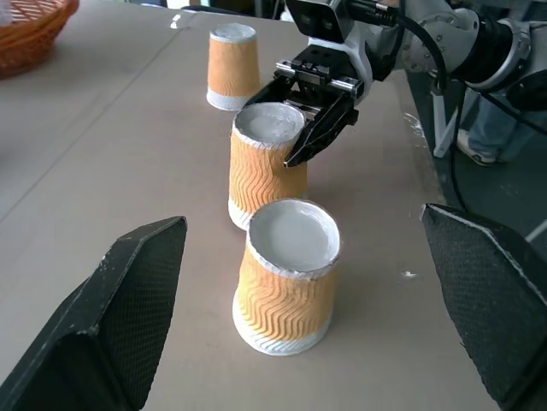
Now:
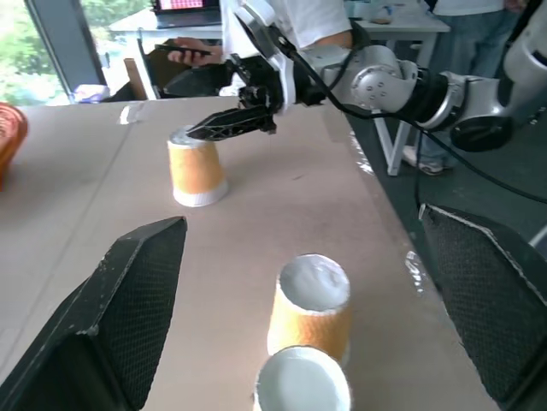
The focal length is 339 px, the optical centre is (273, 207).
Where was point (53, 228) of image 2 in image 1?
[85, 103]
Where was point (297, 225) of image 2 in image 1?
hidden
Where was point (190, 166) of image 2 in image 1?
[226, 63]
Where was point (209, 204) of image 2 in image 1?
[238, 110]
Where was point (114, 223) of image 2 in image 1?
[144, 109]
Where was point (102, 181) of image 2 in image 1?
[140, 72]
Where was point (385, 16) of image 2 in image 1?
out of view
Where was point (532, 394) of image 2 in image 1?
on the gripper
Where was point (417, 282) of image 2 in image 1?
hidden
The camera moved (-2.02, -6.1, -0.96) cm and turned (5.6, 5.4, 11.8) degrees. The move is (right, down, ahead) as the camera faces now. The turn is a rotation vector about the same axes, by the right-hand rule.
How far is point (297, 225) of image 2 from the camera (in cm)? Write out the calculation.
Match in image 1: hidden, so can't triangulate
Estimated depth ≈ 40.1 cm
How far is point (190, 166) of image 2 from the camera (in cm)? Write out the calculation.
Match in image 1: (226, 63)
Lens distortion: small
With the camera's turn undone = (226, 63) rotated by (-5.6, -5.4, -11.8) degrees = (170, 113)
Parallax in y = 113 − 166 = -53 px
Pixels from centre = 113 − 207 = -94 px
Depth = (focal length × move down − pixels from centre × move ahead) / parallax = (339 × (-6.1) − (-94) × (-0.96)) / (-53) = (-2067.9 − 90.24) / (-53) = -2158.14 / (-53) = 40.7 cm
